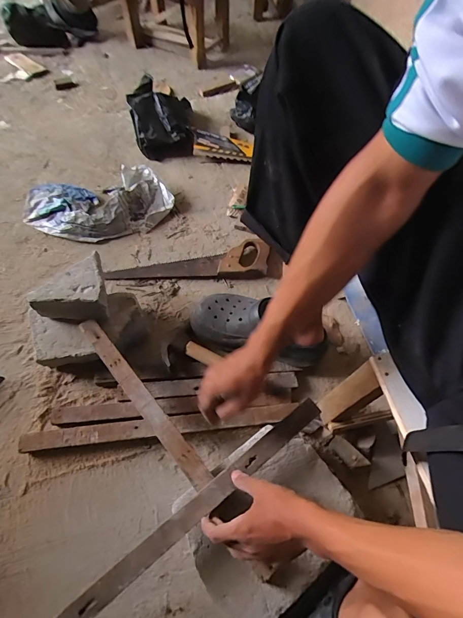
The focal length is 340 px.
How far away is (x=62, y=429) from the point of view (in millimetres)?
613

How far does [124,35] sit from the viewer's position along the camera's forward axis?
1419 millimetres

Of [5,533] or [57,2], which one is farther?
[57,2]

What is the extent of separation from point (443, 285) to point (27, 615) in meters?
0.737

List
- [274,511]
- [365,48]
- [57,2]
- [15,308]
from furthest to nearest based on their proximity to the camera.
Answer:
[57,2]
[15,308]
[274,511]
[365,48]

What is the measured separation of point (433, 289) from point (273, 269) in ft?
1.413

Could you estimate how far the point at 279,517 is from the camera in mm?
407

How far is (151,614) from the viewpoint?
0.516m

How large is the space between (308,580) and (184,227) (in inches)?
28.82

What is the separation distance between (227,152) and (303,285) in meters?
0.709

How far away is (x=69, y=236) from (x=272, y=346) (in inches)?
24.93

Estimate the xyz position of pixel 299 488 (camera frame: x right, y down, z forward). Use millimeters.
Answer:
(107, 280, 535)

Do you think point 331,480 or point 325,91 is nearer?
point 325,91

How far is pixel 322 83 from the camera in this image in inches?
14.26

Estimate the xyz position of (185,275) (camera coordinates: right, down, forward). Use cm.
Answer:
(-10.6, -7.8, 78.6)

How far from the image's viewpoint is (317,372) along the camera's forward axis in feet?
2.250

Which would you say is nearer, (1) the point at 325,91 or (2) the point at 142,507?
(1) the point at 325,91

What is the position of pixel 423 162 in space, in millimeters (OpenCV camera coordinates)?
(159, -121, 284)

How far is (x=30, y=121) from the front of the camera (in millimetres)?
1053

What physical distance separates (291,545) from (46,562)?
411 millimetres

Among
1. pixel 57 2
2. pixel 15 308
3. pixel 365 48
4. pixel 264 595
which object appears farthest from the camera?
pixel 57 2

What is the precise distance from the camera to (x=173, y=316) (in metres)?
0.752

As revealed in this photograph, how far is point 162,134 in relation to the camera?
0.935 meters
